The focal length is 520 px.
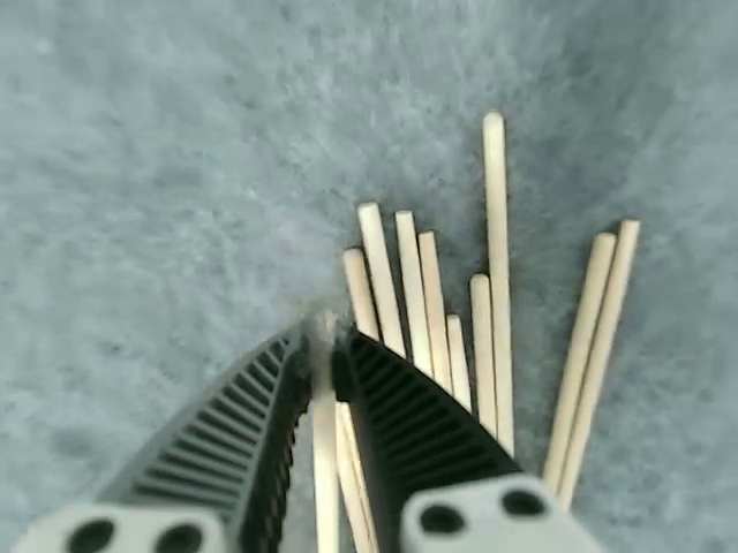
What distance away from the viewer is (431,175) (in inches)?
6.07

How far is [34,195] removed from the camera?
0.14 m

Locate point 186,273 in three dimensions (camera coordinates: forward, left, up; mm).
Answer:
(155, 51, -1)

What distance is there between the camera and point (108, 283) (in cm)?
15.4

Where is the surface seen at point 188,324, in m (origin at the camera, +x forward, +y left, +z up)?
(0.160, 0.051, -0.016)

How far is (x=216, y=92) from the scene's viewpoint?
0.463ft

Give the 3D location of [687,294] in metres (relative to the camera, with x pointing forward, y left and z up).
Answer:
(0.175, -0.110, -0.008)

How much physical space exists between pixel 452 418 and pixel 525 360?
0.299ft

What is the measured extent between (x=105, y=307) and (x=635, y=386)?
0.578ft

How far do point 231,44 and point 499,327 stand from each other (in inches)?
4.53

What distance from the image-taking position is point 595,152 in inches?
6.18

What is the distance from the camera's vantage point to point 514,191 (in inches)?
6.24

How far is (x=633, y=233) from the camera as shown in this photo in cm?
16.3

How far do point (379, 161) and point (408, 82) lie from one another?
0.90 inches

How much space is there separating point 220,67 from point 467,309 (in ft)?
0.34

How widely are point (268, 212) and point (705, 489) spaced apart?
0.635 ft

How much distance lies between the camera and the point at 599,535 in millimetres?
199

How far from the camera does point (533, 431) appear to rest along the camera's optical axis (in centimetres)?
18.6
